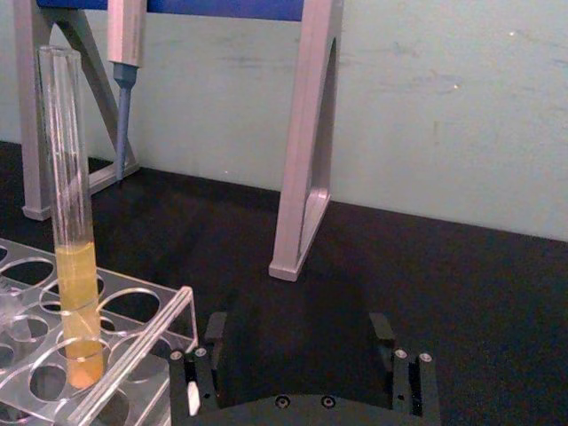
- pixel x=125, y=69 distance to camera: 29 cm.
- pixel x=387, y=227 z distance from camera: 40 cm.
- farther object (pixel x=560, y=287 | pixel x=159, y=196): Pixel x=159, y=196.
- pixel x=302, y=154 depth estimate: 28 cm.
